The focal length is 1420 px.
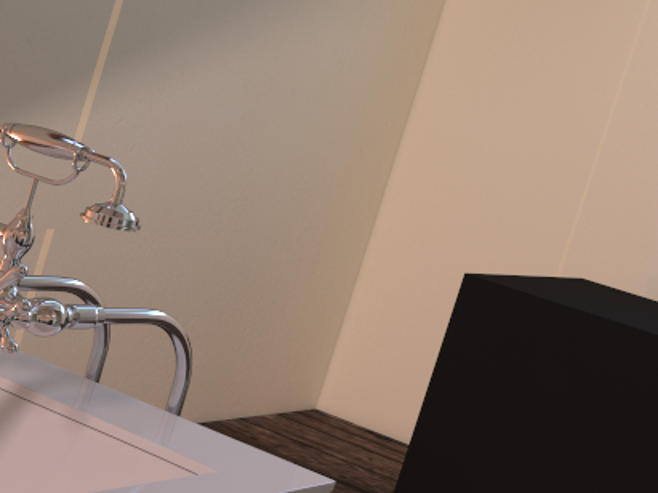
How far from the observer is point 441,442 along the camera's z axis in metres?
3.68

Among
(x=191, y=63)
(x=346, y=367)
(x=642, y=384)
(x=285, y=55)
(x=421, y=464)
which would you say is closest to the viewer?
(x=642, y=384)

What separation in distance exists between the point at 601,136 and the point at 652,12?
0.45 m

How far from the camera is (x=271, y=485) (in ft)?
5.94

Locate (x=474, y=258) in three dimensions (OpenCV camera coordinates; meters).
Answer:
(0.50, 0.04, 4.88)

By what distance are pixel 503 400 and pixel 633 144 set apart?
136 centimetres

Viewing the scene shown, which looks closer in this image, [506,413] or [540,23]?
[506,413]

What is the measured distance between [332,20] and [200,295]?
3.12 feet

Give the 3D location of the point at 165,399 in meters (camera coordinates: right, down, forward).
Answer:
(-0.49, 0.47, 4.45)

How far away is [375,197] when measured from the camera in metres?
5.05

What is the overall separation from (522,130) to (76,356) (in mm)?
1703

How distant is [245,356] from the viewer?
4.72 m

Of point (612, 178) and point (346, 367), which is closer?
point (612, 178)

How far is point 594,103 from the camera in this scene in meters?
4.67

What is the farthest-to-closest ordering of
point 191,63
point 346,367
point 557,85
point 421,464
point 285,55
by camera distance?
1. point 346,367
2. point 557,85
3. point 285,55
4. point 191,63
5. point 421,464

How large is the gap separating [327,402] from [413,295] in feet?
1.72

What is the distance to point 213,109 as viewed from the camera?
4.16 m

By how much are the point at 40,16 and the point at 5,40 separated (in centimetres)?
12

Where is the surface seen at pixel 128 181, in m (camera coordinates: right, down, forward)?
(-0.54, -0.18, 3.97)

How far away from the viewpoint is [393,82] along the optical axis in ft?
16.1

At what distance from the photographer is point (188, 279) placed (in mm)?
4331

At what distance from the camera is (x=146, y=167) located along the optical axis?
401 centimetres

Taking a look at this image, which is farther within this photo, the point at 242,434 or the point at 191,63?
the point at 242,434
